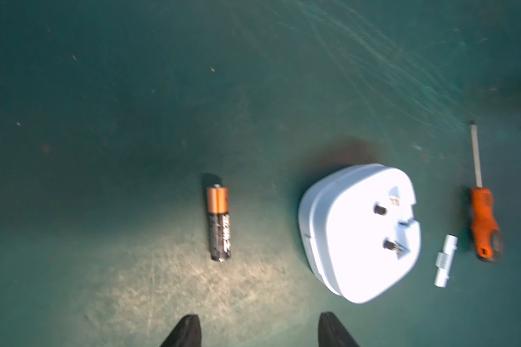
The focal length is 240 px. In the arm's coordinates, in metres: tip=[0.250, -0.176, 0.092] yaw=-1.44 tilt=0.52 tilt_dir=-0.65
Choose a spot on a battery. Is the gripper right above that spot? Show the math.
Battery: at (218, 223)
Going straight down, the gripper lands at: (221, 246)
Offset right in the image ≈ -0.001 m
Offset up in the image ≈ 0.015 m
Image right, in the arm's axes = (cos(yaw), sin(yaw)) = (cos(-1.44), sin(-1.44)) = (0.130, -0.991)
Image up, in the arm's axes = (-sin(yaw), cos(yaw)) = (0.991, 0.130)
Move = offset right × image right + offset up × image up = -0.001 × (0.130, -0.991) + 0.015 × (0.991, 0.130) = (0.015, 0.003) m
Goal = tip + move = (0.250, -0.176) + (0.015, 0.003) = (0.265, -0.173) m
Length of the move = √(0.015² + 0.003²) = 0.015 m
Lined up (within 0.02 m)? 0.015 < 0.02, so yes
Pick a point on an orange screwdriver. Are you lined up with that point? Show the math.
Orange screwdriver: at (485, 222)
Going straight down, the gripper lands at: (221, 246)
Offset right in the image ≈ 0.295 m
Offset up in the image ≈ -0.013 m (as if seen from straight overhead; perspective puts the point's pixel above the landing spot)
Image right, in the arm's axes = (cos(yaw), sin(yaw)) = (cos(-1.44), sin(-1.44)) = (0.130, -0.991)
Image up, in the arm's axes = (-sin(yaw), cos(yaw)) = (0.991, 0.130)
Move = offset right × image right + offset up × image up = 0.295 × (0.130, -0.991) + (-0.013) × (0.991, 0.130) = (0.025, -0.294) m
Goal = tip + move = (0.250, -0.176) + (0.025, -0.294) = (0.275, -0.470) m
Length of the move = √(0.025² + (-0.294)²) = 0.295 m
Lined up (within 0.02 m)? 0.295 ≥ 0.02, so no
